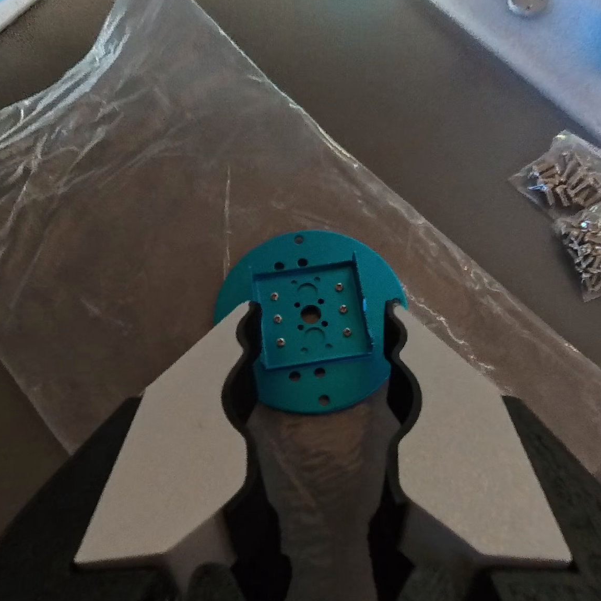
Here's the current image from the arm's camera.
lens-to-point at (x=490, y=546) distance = 5.8 cm
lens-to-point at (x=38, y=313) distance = 18.8 cm
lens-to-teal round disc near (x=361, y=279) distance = 17.7 cm
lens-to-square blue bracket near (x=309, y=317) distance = 17.5 cm
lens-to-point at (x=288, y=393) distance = 16.1 cm
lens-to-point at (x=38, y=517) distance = 6.7 cm
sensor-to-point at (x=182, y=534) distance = 6.2 cm
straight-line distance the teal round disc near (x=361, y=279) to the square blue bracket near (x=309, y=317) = 2.7 cm
